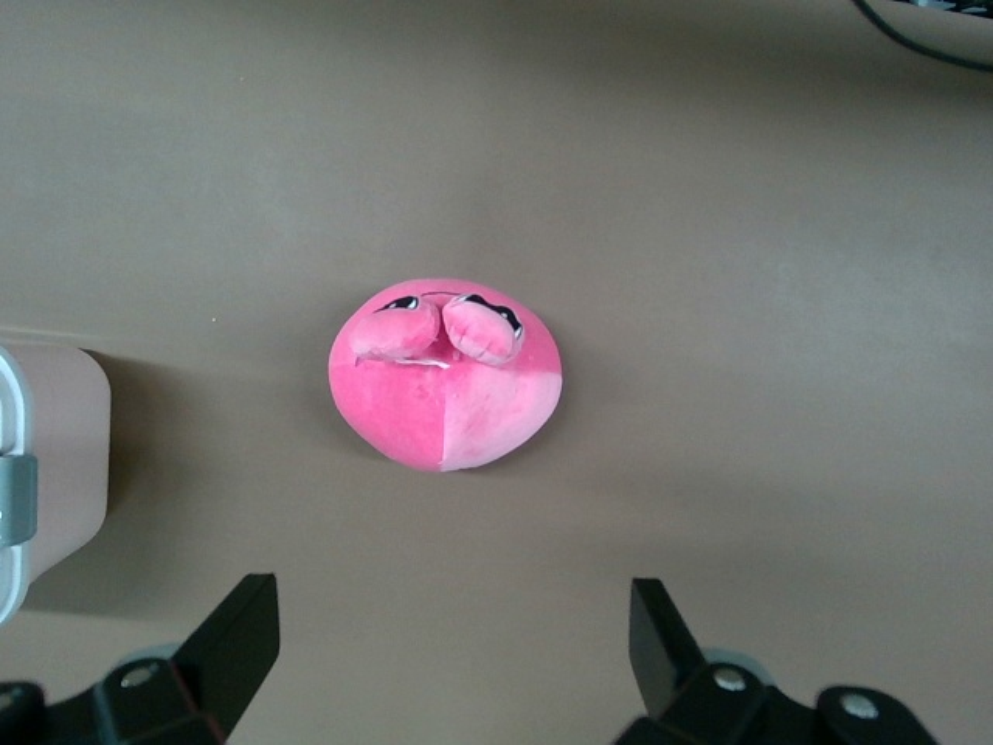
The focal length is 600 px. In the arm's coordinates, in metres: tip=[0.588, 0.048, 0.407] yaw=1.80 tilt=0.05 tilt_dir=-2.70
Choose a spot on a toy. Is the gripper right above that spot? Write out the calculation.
Toy: at (442, 368)
Going straight down, the gripper lands at: (486, 431)
Offset right in the picture: about -0.029 m
Offset up in the picture: about 0.048 m
Picture right, in the arm's axes = (cos(yaw), sin(yaw)) = (cos(1.80), sin(1.80)) = (-0.227, 0.974)
Picture up, in the arm's axes = (-sin(yaw), cos(yaw)) = (-0.974, -0.227)
Move = offset right * picture right + offset up * picture up = -0.029 * (-0.227, 0.974) + 0.048 * (-0.974, -0.227) = (-0.040, -0.039) m
Target = tip + move = (0.588, 0.048) + (-0.040, -0.039) = (0.548, 0.009) m
Length of the move = sqrt((-0.040)^2 + (-0.039)^2) = 0.056 m
Lined up (within 0.02 m)? 0.056 >= 0.02, so no
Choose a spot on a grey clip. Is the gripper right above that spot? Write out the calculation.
Grey clip: at (19, 469)
Going straight down, the gripper lands at: (486, 431)
Offset right in the picture: about -0.319 m
Offset up in the picture: about -0.016 m
Picture right, in the arm's axes = (cos(yaw), sin(yaw)) = (cos(1.80), sin(1.80)) = (-0.227, 0.974)
Picture up, in the arm's axes = (-sin(yaw), cos(yaw)) = (-0.974, -0.227)
Move = offset right * picture right + offset up * picture up = -0.319 * (-0.227, 0.974) + (-0.016) * (-0.974, -0.227) = (0.088, -0.307) m
Target = tip + move = (0.588, 0.048) + (0.088, -0.307) = (0.676, -0.259) m
Length of the move = sqrt(0.088^2 + (-0.307)^2) = 0.319 m
Lined up (within 0.02 m)? 0.319 >= 0.02, so no
